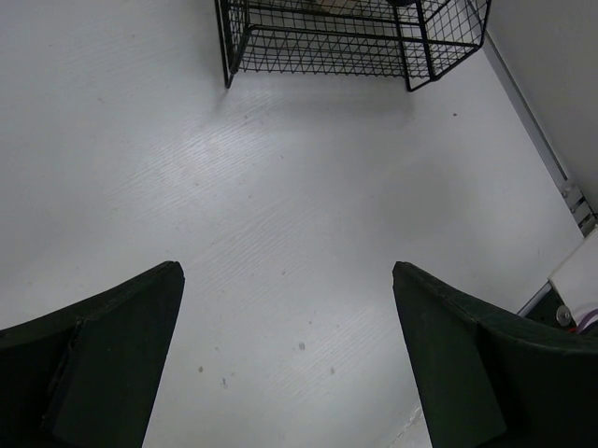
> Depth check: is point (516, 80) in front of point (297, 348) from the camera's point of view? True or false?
False
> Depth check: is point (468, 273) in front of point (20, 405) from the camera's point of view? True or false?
False
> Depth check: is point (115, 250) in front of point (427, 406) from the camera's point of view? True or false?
False
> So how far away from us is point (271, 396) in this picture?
15.0 inches
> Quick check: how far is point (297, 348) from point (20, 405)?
13.8 inches
